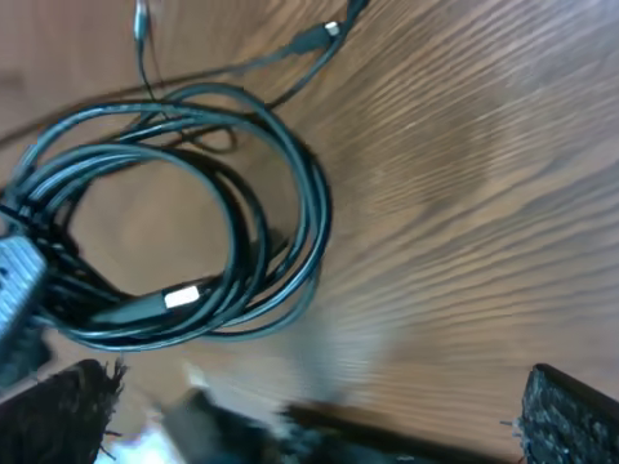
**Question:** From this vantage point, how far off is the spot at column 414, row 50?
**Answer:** It's 8.5 inches away.

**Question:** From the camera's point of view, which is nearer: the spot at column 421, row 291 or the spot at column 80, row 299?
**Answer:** The spot at column 80, row 299 is closer.

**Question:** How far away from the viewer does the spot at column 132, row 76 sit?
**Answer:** 19.0 inches, roughly.

